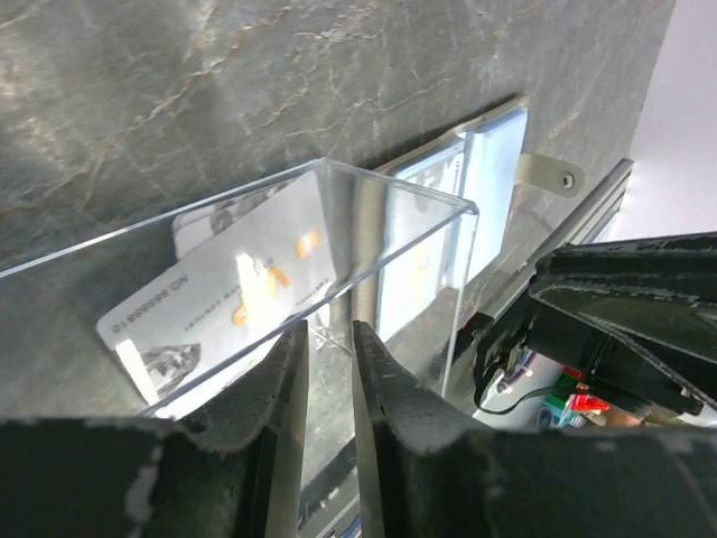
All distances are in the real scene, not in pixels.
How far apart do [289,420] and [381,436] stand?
22 millimetres

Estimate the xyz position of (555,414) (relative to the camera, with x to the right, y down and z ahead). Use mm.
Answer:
(319, 236, 800)

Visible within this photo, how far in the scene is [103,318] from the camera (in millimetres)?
133

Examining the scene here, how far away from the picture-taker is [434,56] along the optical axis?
0.21 m

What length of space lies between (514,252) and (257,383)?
343mm

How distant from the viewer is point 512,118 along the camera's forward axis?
0.27 meters

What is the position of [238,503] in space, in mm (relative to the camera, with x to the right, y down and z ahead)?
(-13, 25, 50)

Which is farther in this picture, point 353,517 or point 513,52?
point 353,517

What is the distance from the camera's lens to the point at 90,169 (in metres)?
0.12

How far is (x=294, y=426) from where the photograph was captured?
89mm

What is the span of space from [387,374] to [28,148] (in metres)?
0.09

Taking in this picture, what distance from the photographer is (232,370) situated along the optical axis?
18.3 cm

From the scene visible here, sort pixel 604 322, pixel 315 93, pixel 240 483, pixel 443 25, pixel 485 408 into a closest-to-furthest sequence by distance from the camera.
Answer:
pixel 240 483, pixel 604 322, pixel 315 93, pixel 443 25, pixel 485 408

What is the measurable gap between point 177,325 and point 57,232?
5.0 cm

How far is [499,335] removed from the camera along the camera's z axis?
1.393 feet

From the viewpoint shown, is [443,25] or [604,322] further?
[443,25]

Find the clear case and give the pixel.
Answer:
[335, 224]

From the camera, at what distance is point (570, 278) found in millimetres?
127
